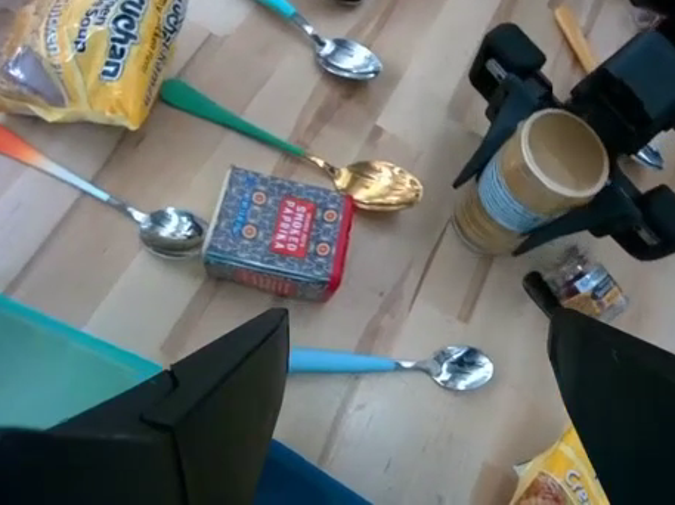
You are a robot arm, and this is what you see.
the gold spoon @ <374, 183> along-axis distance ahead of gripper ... 9.2 in
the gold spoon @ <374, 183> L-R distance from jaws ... 0.6 in left
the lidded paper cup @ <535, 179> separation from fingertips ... 7.3 in
